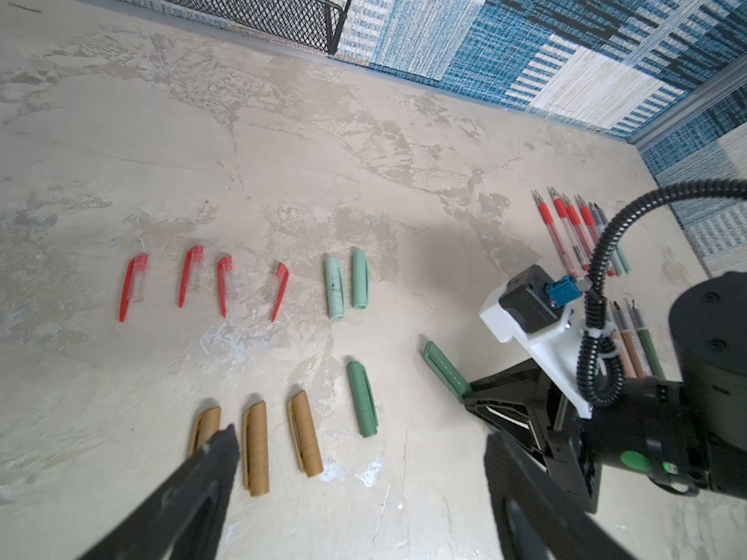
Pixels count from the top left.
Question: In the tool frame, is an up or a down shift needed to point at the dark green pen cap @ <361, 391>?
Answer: Down.

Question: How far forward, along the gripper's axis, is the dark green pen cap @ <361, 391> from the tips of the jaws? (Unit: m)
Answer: 0.138 metres.

